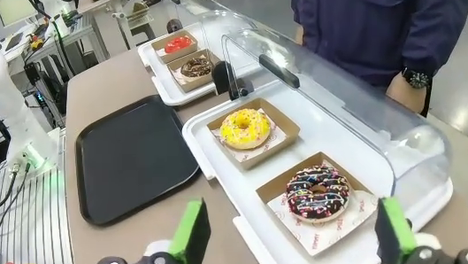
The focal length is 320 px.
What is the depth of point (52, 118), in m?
2.060
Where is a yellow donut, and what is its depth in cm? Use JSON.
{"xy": [245, 128], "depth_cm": 58.8}
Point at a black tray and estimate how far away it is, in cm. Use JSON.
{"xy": [134, 158], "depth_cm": 61.7}
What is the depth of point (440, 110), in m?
1.763
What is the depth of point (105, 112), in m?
0.774
